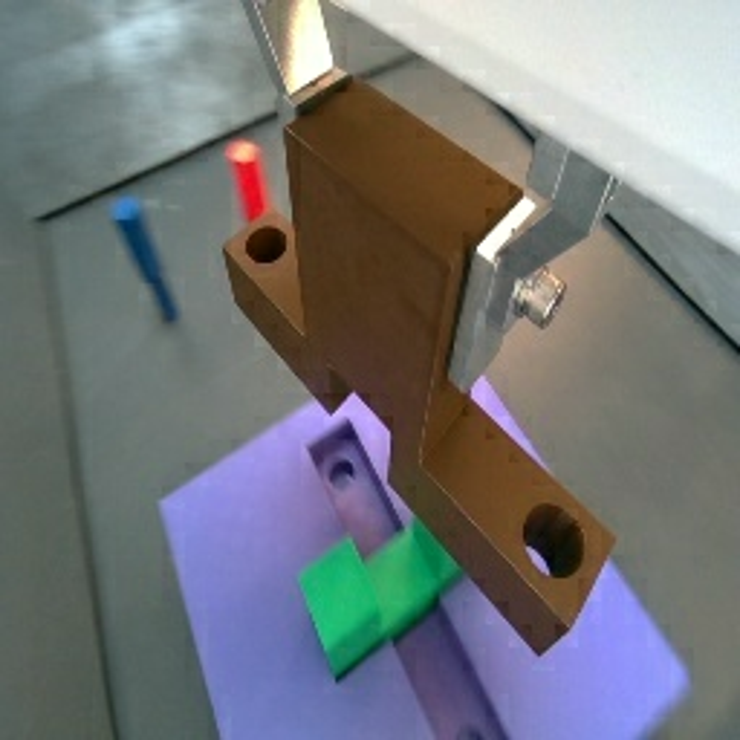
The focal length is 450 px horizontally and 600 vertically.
### I'd like the distance from the camera to the surface at (281, 475). Report lengths in m. Leave out the unit.
0.303

### Compare the depth of the surface at (709, 654) and the surface at (594, 423); which is closer to the camera?
surface at (709, 654)

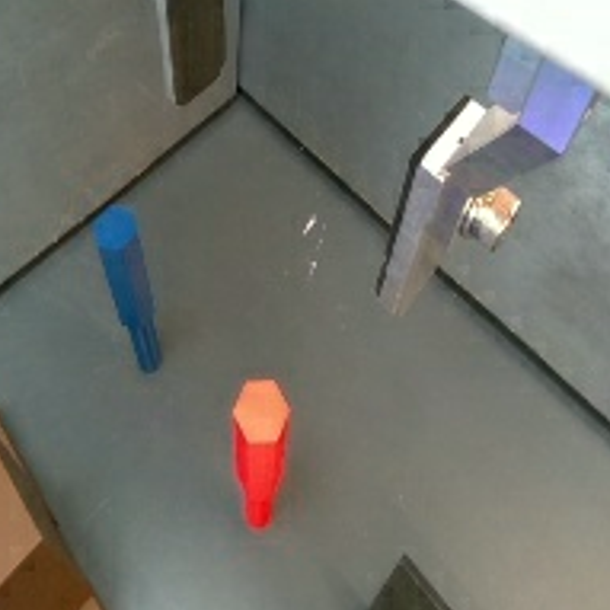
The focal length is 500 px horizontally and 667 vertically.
### I'd like the distance from the camera to the surface at (205, 570). Report lengths in m. Leave out the unit.
0.268

### Compare the depth of the surface at (451, 391) and the surface at (205, 158); which is closer to the camera?
surface at (451, 391)

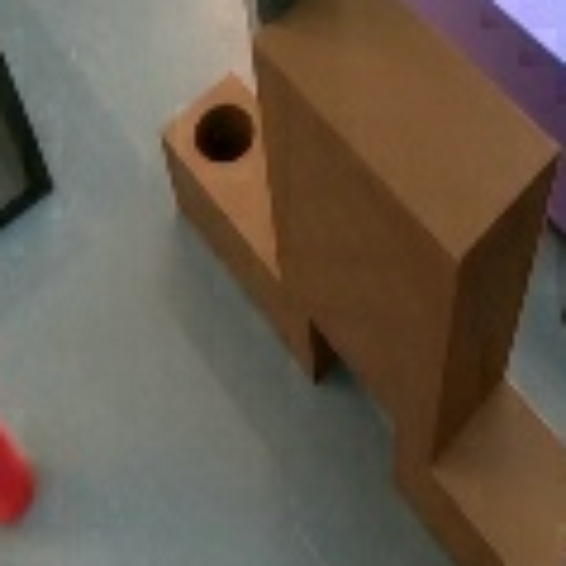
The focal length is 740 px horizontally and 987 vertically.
### I'd like the distance from the camera to the surface at (178, 554). Report lengths in m. Leave out the unit.
0.216

### Compare the depth of the surface at (116, 306) and the surface at (449, 406); which is closer to the camera?
surface at (449, 406)

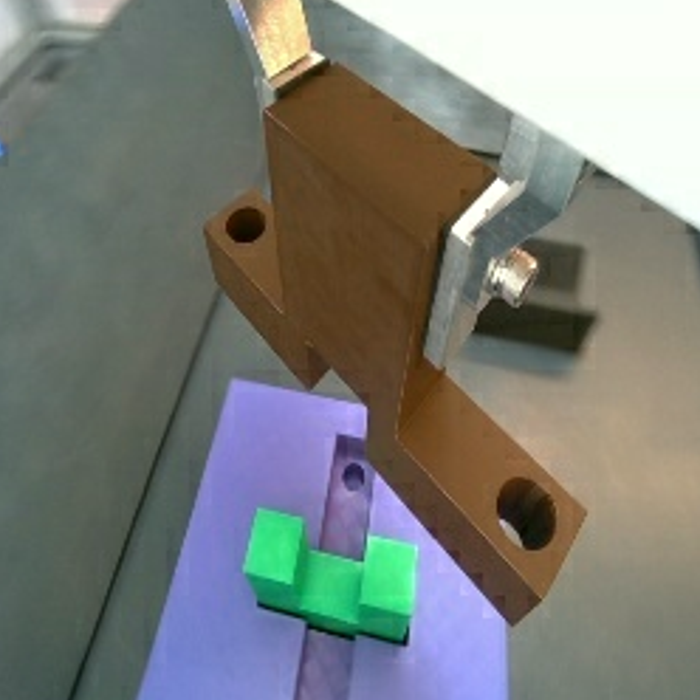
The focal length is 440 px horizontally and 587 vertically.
### I'd like the distance from the camera to the surface at (421, 667). Report lengths in m. Leave out the unit.
0.283

### Compare the depth of the surface at (667, 230) and the surface at (136, 342); which is closer to the camera?
surface at (136, 342)

